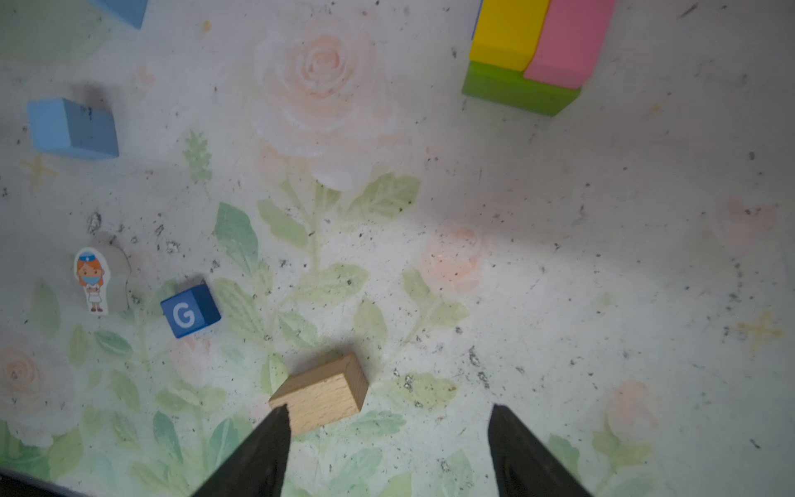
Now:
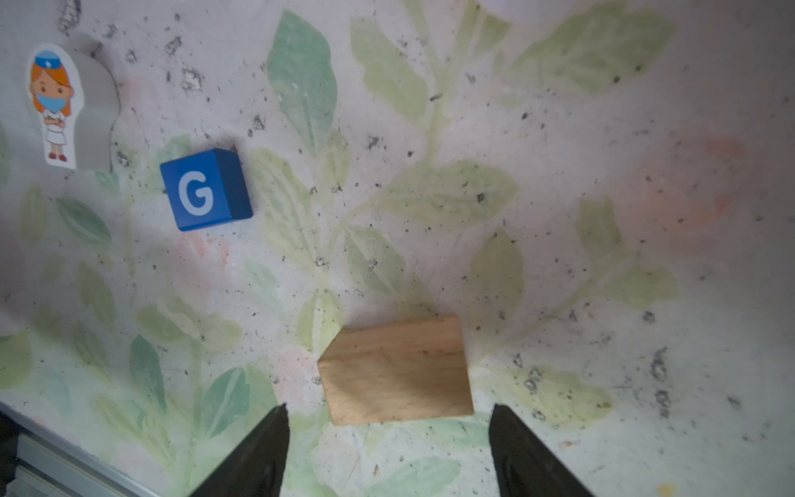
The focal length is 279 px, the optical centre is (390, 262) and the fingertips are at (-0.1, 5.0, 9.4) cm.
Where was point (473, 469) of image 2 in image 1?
[390, 451]
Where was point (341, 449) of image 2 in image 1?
[305, 459]
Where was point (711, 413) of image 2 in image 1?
[511, 379]
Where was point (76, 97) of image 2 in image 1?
[106, 274]
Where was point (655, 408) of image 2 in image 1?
[480, 383]
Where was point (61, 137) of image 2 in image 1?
[98, 298]
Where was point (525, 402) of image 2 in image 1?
[408, 398]
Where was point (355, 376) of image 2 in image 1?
[302, 401]
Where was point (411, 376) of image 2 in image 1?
[334, 392]
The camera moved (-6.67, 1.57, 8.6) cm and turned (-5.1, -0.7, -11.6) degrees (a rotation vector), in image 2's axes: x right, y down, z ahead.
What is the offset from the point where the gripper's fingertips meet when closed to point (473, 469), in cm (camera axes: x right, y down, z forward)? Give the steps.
In image 1: (390, 451)
Lens distortion: small
Without the rotation = (390, 451) rotated by (5.1, 0.7, 11.6) degrees = (360, 414)
Disparity in x = 360 - 473 = -113 px
Pixels from centre = 360 - 390 = -30 px
Depth = (focal length · move right - pixels from centre · move ahead) / disparity = (279 · (-6.67) - (-30) · 8.6) / (-113) = (-1860.93 - (-258)) / (-113) = -1602.93 / (-113) = 14.2 cm
Right of the camera ≈ 4.2 cm
Down from the camera ≈ 9.8 cm
From the fingertips = (right, down, depth) - fingertips = (4.2, 9.8, 14.2) - (-0.1, 5.0, 9.4) = (4.3, 4.8, 4.8) cm
If I closed now, would that point be between the fingertips? no
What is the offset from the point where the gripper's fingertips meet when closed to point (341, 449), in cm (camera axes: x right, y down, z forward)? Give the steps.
In image 1: (305, 459)
Lens distortion: small
Without the rotation = (305, 459) rotated by (5.1, 0.7, 11.6) degrees = (280, 404)
Disparity in x = 280 - 341 = -61 px
Pixels from centre = 280 - 390 = -110 px
Depth = (focal length · move right - pixels from centre · move ahead) / disparity = (279 · (-6.67) - (-110) · 8.6) / (-61) = (-1860.93 - (-946)) / (-61) = -914.93 / (-61) = 15.0 cm
Right of the camera ≈ -2.6 cm
Down from the camera ≈ 9.4 cm
From the fingertips = (right, down, depth) - fingertips = (-2.6, 9.4, 15.0) - (-0.1, 5.0, 9.4) = (-2.5, 4.4, 5.6) cm
If I closed now, would that point be between the fingertips? no
